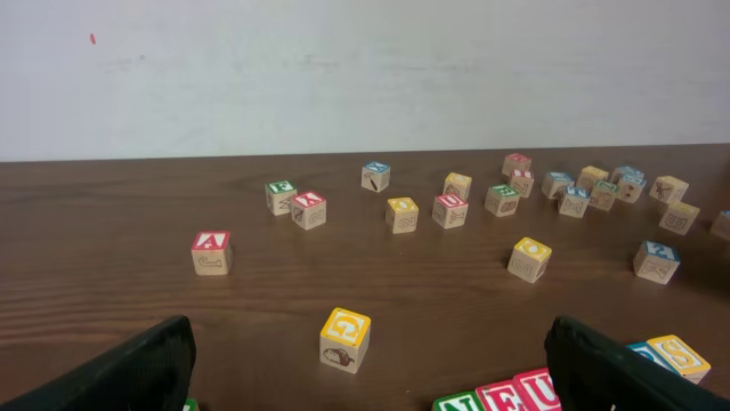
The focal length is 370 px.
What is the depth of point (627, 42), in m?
0.647
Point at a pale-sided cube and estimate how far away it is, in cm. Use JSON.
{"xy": [211, 250], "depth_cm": 33.7}
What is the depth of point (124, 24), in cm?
47.8
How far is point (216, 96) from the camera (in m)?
0.546
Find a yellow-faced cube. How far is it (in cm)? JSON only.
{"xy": [346, 331], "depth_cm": 26.8}
